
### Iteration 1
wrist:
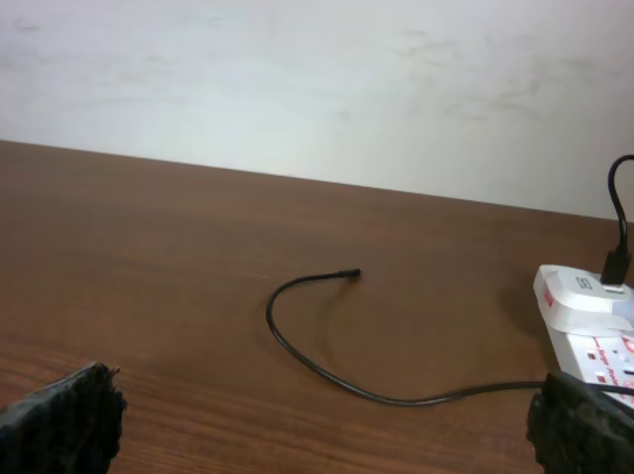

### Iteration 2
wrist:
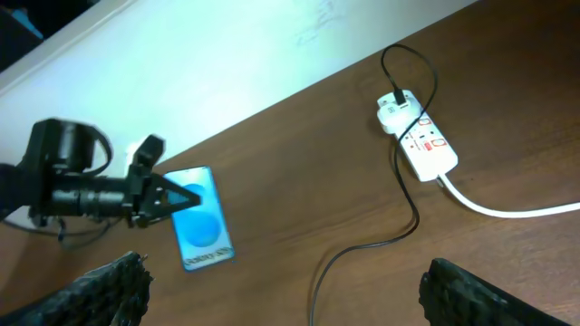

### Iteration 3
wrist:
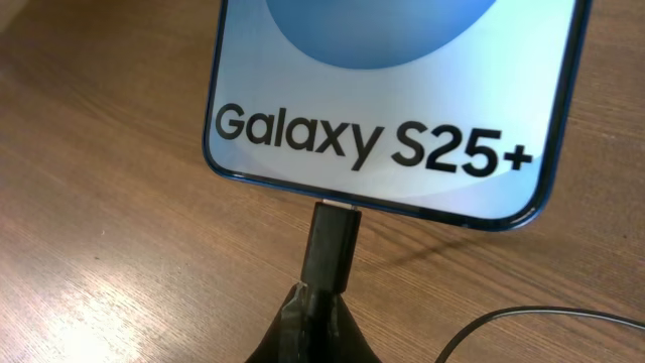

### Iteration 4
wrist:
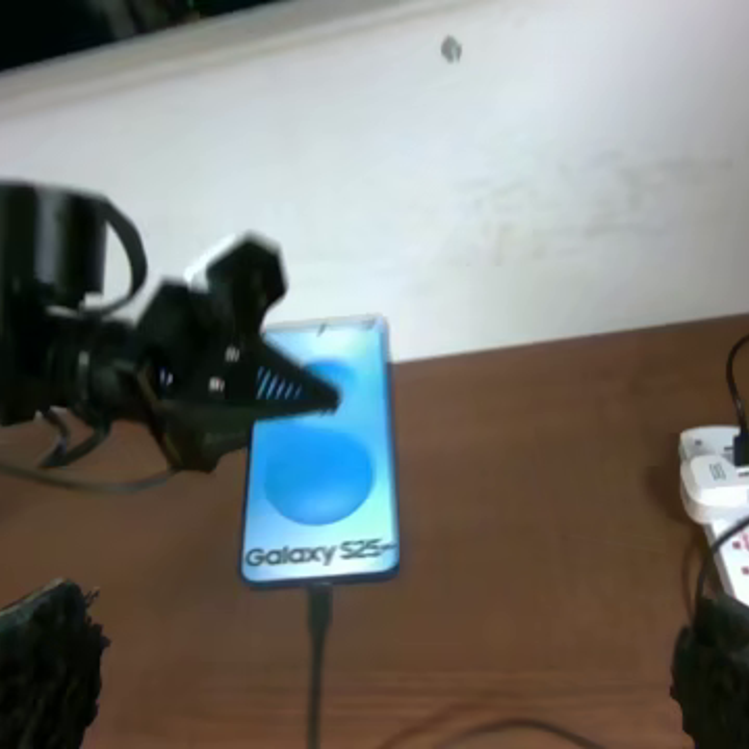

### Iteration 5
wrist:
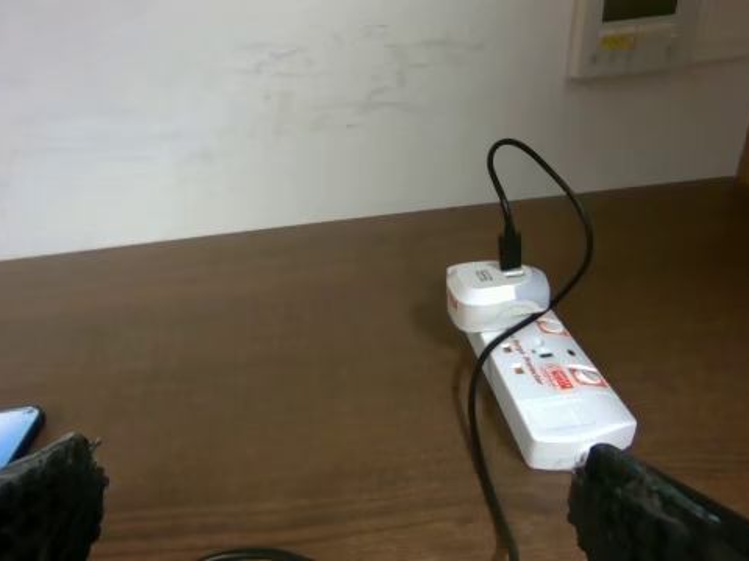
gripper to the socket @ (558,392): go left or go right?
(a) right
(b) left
a
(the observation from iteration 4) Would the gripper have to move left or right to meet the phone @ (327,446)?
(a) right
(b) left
b
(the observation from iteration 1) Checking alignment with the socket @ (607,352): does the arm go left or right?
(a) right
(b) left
a
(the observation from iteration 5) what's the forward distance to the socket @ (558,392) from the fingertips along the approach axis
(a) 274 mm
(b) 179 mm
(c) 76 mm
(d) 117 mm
b
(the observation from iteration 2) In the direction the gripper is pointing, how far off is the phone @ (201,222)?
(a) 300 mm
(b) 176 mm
a
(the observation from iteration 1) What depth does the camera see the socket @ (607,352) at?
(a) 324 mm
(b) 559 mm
a
